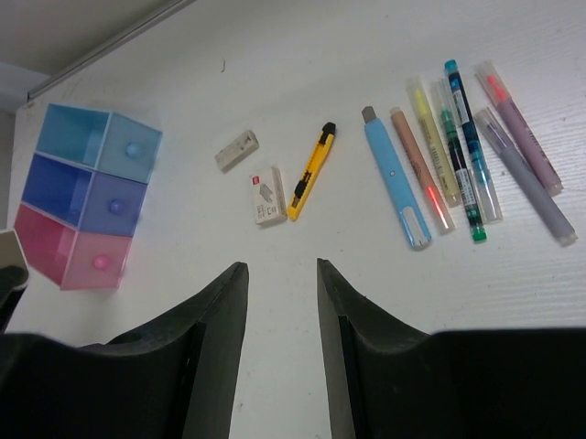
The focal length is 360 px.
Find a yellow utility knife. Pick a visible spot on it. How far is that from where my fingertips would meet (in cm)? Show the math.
Where the fingertips would meet: at (281, 268), depth ≈ 14.9 cm
Yellow utility knife: at (304, 187), depth ≈ 36.0 cm
Ahead = object depth - fingertip depth = 36.0 - 14.9 = 21.1 cm
Right of the fingertips ≈ 1.5 cm
Down from the fingertips ≈ -5.4 cm
Distance = √(ahead² + right² + down²) = √(21.1² + 1.5² + (-5.4)²) = 21.8 cm
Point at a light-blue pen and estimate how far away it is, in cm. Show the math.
Location: (414, 224)
Opposite edges: (384, 182), (404, 173)
Size in the image = √((404 - 384)² + (182 - 173)²) = 22 px
Real size ≈ 1.8 cm
Distance = focal length × real size / size in the image = 360 × 1.8 / 22 = 29.5 cm
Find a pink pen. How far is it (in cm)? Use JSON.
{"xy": [491, 81], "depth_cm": 28.9}
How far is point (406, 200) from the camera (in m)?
0.305
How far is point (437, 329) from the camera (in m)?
0.289
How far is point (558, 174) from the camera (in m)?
0.262
